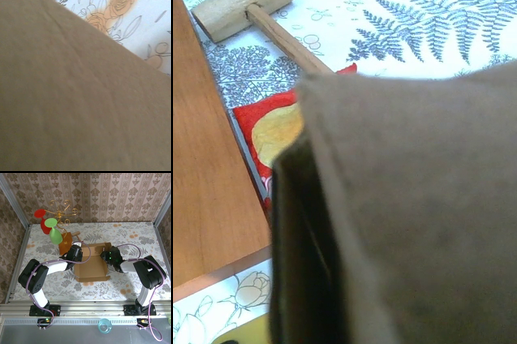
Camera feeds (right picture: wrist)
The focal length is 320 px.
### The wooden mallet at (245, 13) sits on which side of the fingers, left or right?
left

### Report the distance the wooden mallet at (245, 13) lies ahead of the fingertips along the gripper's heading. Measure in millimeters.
around 184 mm

